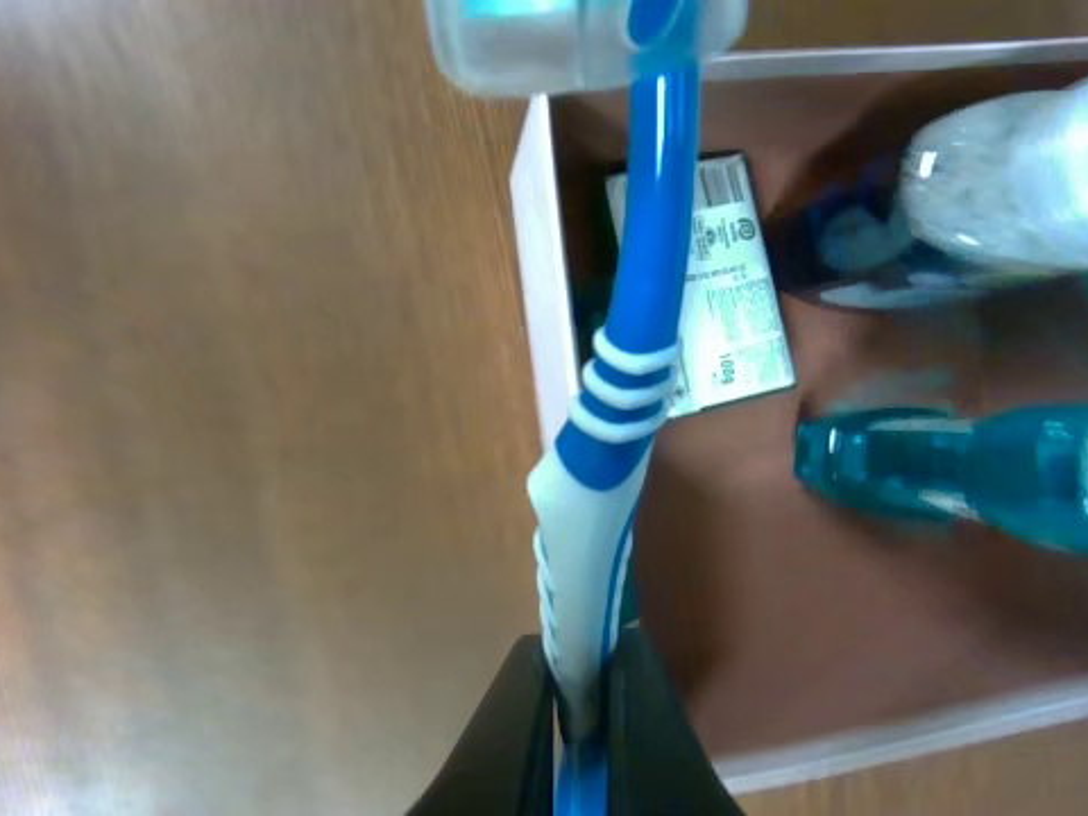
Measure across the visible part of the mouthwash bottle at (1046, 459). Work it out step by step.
True span ≈ 3.5 cm
Endpoints: (1041, 545), (1050, 407)
Apparent span = sqrt((1050 - 1041)^2 + (545 - 407)^2) = 138 px
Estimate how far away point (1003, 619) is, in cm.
30.4
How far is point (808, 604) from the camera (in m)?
0.295
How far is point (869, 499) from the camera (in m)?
0.259
